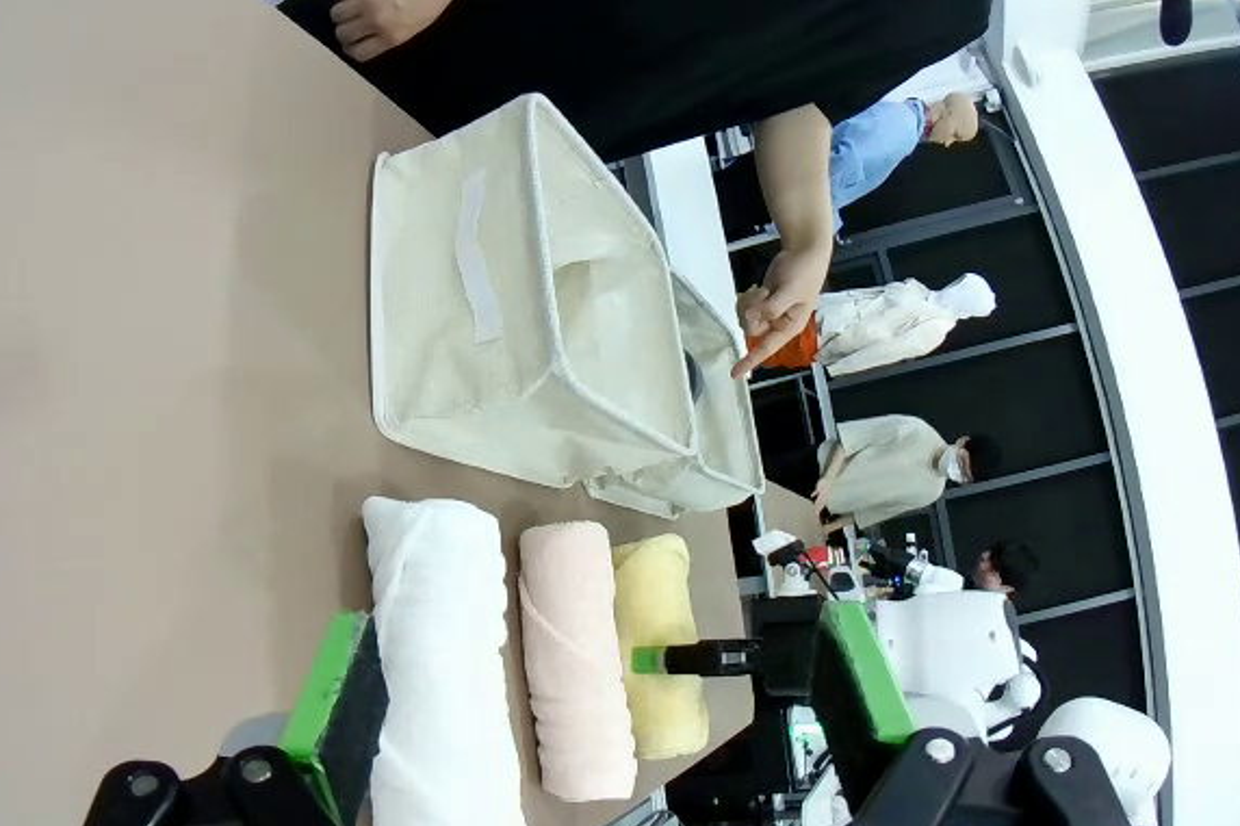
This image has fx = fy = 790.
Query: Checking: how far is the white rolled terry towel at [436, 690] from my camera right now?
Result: Maybe 385 mm.
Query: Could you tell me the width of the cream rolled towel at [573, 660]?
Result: I'd estimate 74 mm.
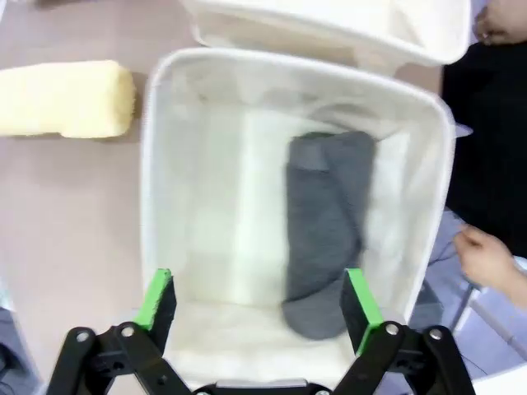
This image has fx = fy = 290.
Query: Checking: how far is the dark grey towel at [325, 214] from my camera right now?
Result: Maybe 246 mm.
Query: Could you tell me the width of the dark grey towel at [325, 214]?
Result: I'd estimate 70 mm.
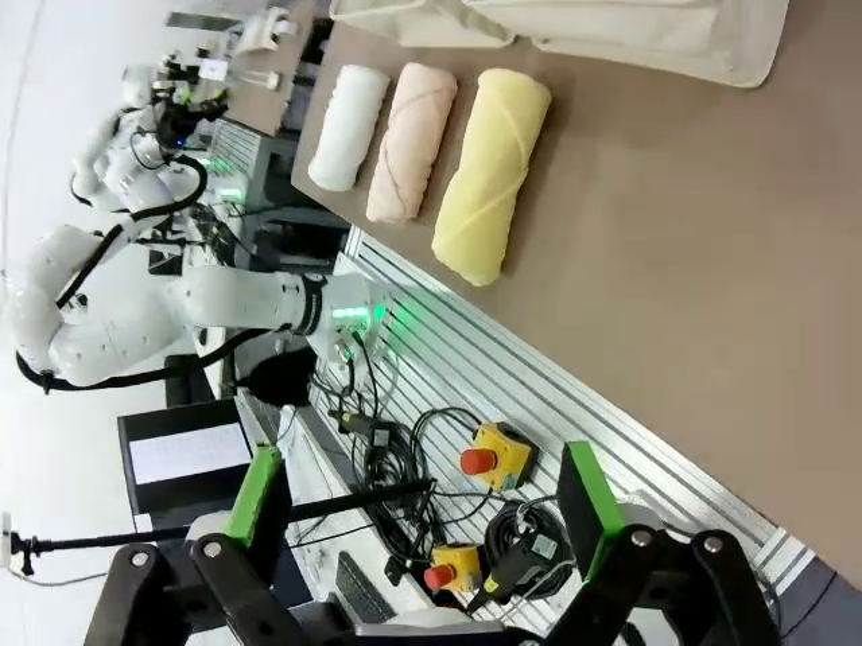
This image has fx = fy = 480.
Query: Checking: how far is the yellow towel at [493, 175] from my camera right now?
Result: Maybe 464 mm.
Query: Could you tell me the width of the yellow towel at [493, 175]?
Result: I'd estimate 68 mm.
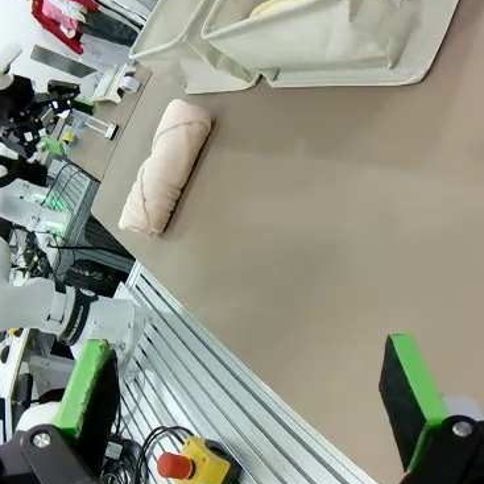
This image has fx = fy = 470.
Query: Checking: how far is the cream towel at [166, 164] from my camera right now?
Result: Maybe 694 mm.
